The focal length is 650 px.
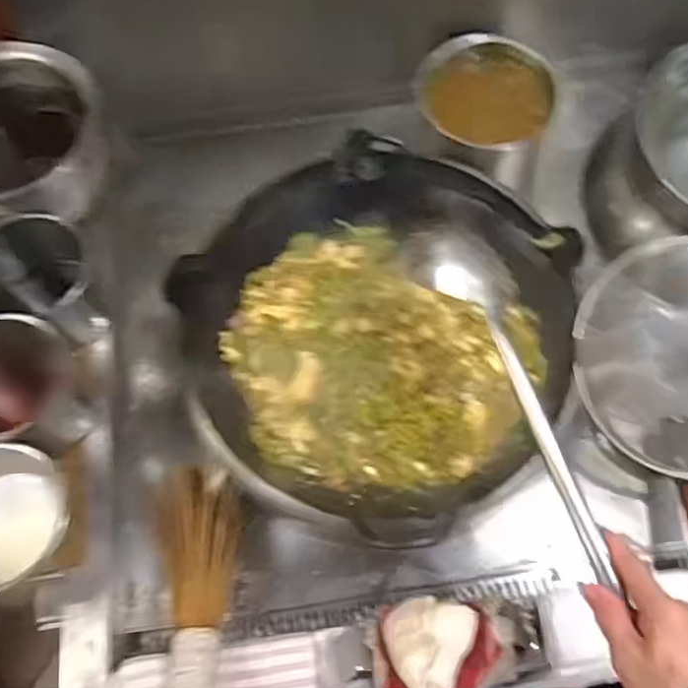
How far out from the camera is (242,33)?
4.491 feet

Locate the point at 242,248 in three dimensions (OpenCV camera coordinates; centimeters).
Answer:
(-12.1, -10.8, 87.2)

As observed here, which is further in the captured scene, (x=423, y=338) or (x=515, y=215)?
(x=515, y=215)

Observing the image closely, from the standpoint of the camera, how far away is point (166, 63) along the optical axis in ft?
4.378

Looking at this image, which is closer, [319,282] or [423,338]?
[423,338]

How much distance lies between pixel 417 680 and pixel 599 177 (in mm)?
771

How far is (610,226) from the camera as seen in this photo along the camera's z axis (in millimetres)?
976

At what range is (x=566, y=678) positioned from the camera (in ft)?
2.060

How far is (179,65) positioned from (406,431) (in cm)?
93.2

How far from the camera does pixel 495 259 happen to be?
0.621 m

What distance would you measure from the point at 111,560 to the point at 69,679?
142 mm

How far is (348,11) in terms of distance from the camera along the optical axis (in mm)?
1369

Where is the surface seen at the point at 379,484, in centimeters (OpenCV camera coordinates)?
(4.2, 16.1, 70.5)

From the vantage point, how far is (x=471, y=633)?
645 mm

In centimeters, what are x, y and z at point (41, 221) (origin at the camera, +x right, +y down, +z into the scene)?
(-35.6, -13.2, 86.6)

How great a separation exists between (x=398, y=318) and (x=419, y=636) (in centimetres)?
35.8

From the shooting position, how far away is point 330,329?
2.500 feet

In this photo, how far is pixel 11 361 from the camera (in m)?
0.825

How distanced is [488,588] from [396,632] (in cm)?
16.6

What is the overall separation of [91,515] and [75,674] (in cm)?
18.6
